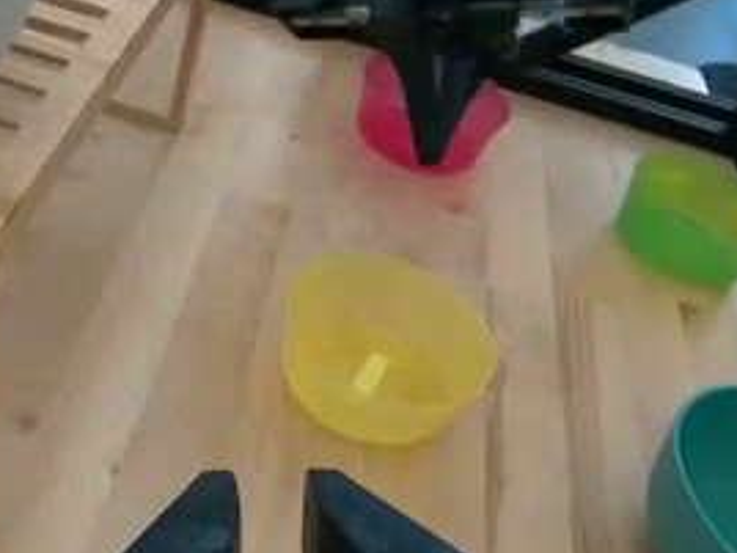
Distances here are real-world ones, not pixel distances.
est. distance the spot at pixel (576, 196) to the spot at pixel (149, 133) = 13 inches
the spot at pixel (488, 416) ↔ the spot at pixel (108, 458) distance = 9 inches
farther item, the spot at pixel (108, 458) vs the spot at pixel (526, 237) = the spot at pixel (526, 237)
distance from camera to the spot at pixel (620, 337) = 25 inches
